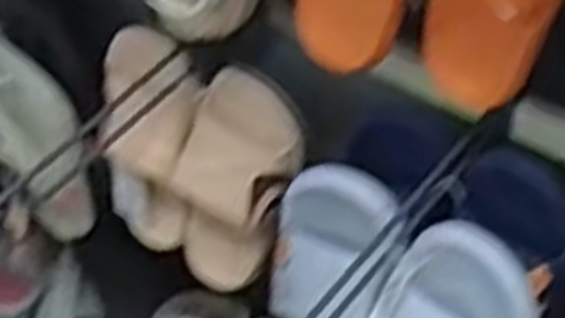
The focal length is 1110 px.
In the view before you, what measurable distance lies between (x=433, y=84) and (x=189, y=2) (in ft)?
0.676

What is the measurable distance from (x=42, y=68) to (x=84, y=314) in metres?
0.605

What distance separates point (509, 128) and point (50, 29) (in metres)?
0.542

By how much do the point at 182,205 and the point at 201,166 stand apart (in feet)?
0.279

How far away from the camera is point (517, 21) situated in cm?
77.6

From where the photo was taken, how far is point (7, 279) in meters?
1.790

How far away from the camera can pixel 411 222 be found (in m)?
0.934

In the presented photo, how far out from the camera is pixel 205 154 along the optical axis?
44.40 inches

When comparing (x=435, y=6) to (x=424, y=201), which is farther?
(x=424, y=201)

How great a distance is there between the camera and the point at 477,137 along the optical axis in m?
0.931

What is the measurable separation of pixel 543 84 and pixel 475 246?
0.160 meters

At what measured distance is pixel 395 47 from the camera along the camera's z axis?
872 millimetres

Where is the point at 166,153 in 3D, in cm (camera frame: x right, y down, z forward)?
(-11.4, -0.6, 111.7)

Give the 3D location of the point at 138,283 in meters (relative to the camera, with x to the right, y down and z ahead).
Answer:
(-0.219, 0.192, 1.734)

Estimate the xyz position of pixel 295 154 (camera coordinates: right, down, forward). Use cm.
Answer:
(1.3, -0.4, 107.3)

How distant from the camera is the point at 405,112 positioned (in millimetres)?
955

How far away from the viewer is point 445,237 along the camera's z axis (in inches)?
34.46

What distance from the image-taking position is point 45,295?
5.774 feet

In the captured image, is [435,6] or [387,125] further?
[387,125]

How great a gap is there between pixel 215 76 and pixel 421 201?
26.3 cm
